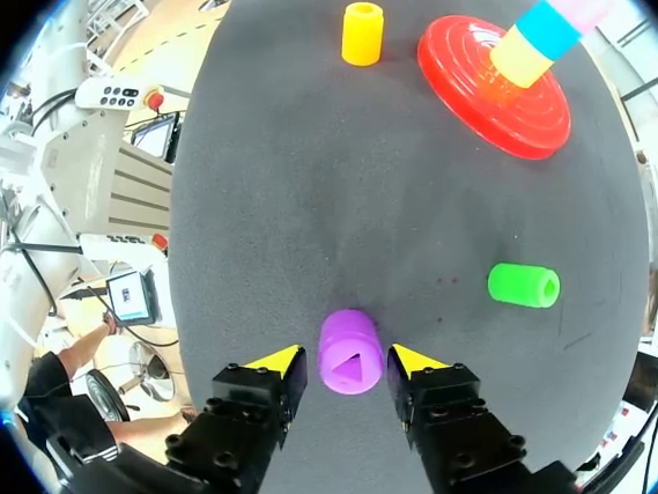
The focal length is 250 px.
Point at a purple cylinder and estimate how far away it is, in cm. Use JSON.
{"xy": [350, 352], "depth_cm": 10.4}
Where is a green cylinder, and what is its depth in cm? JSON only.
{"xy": [520, 285], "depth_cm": 12.6}
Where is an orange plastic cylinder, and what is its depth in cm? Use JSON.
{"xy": [363, 51], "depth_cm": 13.9}
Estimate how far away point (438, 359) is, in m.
0.163
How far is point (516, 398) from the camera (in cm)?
16.8
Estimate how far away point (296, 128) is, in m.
0.155
